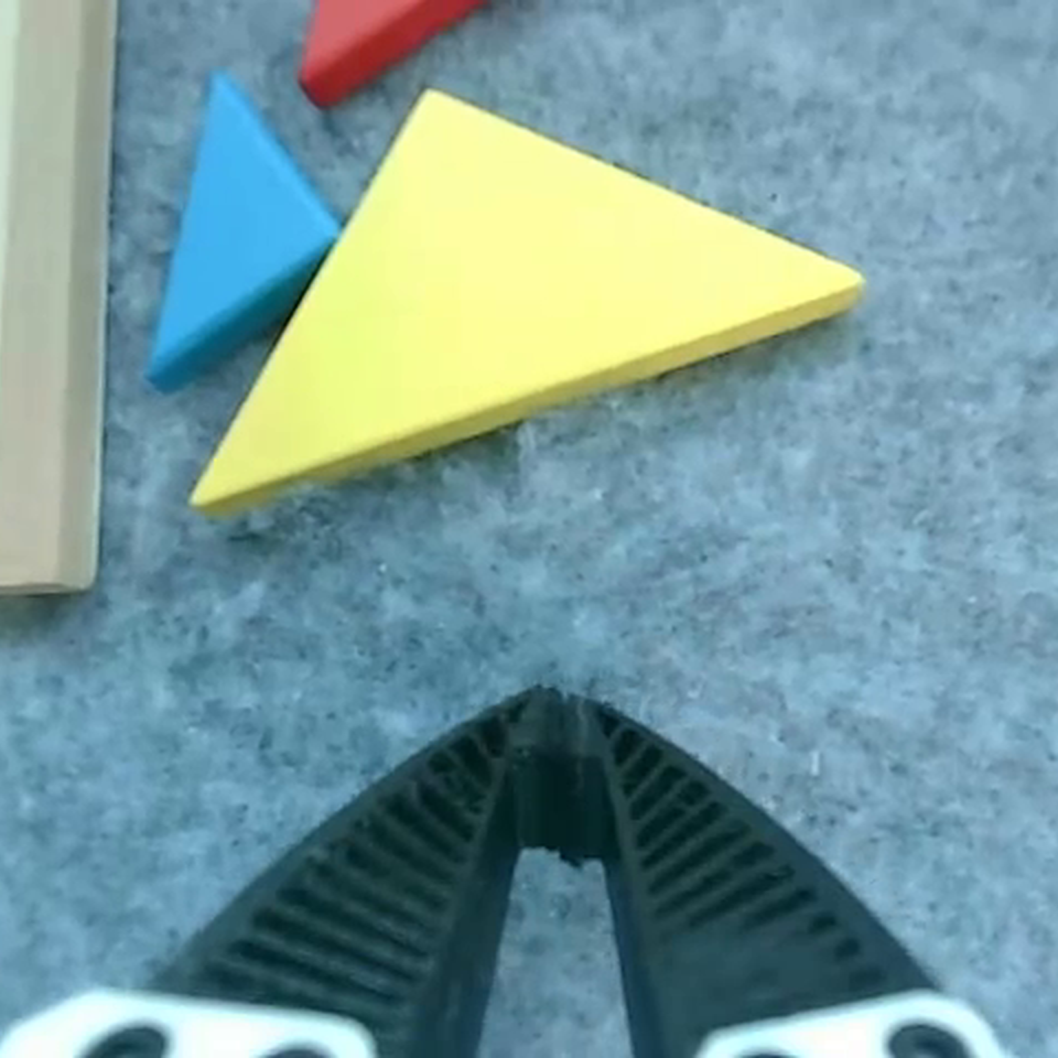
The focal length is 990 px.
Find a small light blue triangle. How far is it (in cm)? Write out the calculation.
Pixel: (239, 232)
Opposite edges: (179, 228), (319, 259)
Size in the image = √((319 − 179)² + (259 − 228)²) = 143 px
True size ≈ 2.0 cm
Distance from the camera = focal length × true size / size in the image = 990 × 2.0 / 143 = 13.8 cm
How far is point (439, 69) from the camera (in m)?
0.149
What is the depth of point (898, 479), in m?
0.135
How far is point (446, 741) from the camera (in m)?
0.110
